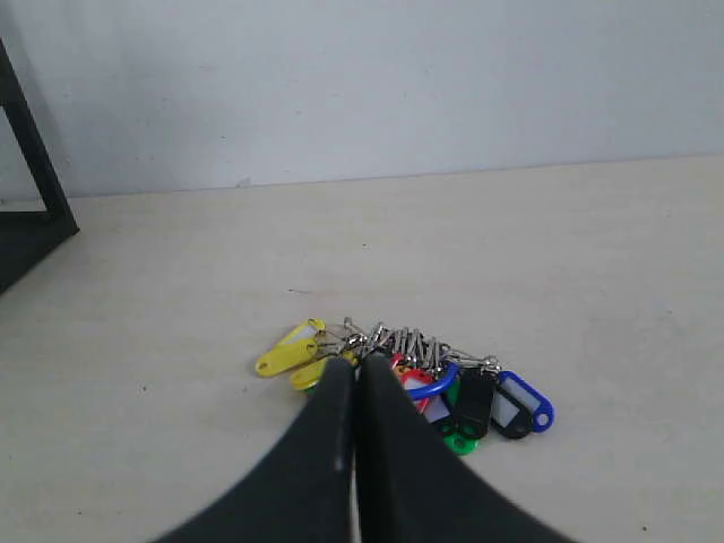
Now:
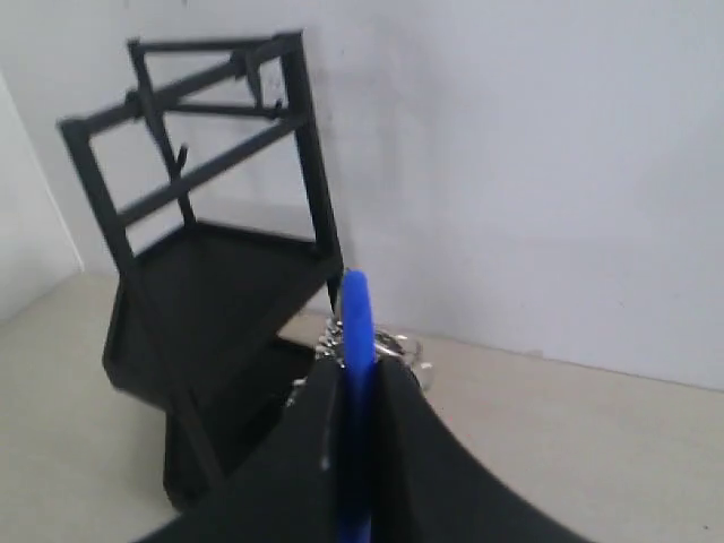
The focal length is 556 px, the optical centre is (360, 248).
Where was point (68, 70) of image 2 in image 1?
out of view
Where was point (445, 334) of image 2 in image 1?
[159, 184]
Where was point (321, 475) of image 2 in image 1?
on the gripper
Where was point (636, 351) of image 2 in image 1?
[319, 153]
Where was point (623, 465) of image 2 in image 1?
[313, 229]
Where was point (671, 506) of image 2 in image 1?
[347, 241]
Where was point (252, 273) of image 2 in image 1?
out of view
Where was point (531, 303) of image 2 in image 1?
[227, 127]
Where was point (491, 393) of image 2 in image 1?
[204, 215]
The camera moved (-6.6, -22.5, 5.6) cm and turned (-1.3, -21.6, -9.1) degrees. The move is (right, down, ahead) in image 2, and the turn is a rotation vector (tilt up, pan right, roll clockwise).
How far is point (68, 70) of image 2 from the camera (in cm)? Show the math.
In image 1: out of view, so can't triangulate
Estimated depth ≈ 78.4 cm
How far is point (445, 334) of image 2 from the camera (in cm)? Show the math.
In image 1: (159, 184)
Lens distortion: small
Corrected for the turn = (159, 184) rotated by (1.3, 21.6, 9.1) degrees = (388, 162)
Disparity in y = 162 - 334 = -172 px
Pixels from centre = 162 - 248 = -86 px
Depth = (focal length * move down - pixels from centre * move ahead) / disparity = (556 * (-22.5) - (-86) * 5.6) / (-172) = (-12510 - (-481.6)) / (-172) = -12028.4 / (-172) = 69.9 cm
